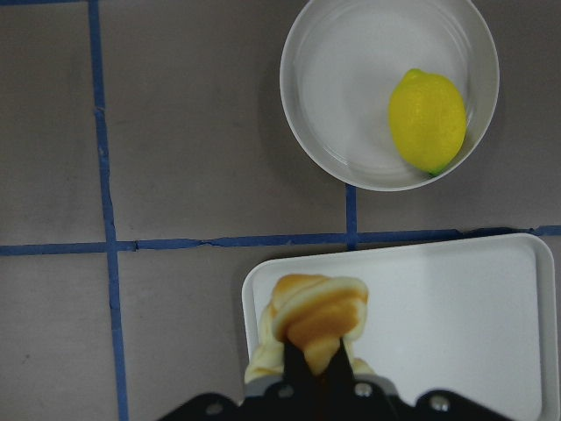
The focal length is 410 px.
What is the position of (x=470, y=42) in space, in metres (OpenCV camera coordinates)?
(0.172, -0.154, 0.373)

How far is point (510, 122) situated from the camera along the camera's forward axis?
15.53 inches

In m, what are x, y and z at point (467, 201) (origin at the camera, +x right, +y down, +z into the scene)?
(0.182, -0.009, 0.400)

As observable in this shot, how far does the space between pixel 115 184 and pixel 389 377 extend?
33.4 cm

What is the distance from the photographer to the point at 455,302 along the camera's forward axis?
40.7 centimetres

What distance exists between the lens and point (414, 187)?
0.370m

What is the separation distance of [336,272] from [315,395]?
0.956 ft

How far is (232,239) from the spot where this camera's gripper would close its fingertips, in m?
0.250

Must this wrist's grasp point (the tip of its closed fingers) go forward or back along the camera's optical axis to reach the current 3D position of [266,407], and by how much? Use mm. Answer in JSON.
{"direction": "back", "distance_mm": 52}

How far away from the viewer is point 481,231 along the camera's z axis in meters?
0.403

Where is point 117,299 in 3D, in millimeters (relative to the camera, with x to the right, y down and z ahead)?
(-164, 88, 405)

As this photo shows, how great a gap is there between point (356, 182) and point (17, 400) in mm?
406

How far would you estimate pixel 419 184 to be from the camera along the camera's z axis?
0.370 meters

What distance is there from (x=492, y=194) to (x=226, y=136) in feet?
0.871

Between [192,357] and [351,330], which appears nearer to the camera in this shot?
[351,330]

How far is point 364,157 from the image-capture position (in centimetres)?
39.1

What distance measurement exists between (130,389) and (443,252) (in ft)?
1.129

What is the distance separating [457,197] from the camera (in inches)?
15.74

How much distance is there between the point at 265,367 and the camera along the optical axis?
0.458 feet

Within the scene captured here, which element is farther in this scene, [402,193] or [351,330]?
[402,193]

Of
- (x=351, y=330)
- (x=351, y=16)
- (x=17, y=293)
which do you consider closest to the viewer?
(x=351, y=330)

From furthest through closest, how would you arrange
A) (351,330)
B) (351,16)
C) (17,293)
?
(17,293) → (351,16) → (351,330)

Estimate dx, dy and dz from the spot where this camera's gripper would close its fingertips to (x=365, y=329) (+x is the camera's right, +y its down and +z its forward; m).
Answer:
(0.072, 0.061, 0.249)

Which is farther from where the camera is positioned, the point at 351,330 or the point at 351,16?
the point at 351,16

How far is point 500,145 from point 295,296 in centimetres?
33.7

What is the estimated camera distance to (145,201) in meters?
0.397

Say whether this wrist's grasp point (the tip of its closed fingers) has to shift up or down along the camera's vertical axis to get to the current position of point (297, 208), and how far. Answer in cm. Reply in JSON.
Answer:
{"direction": "up", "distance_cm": 6.0}
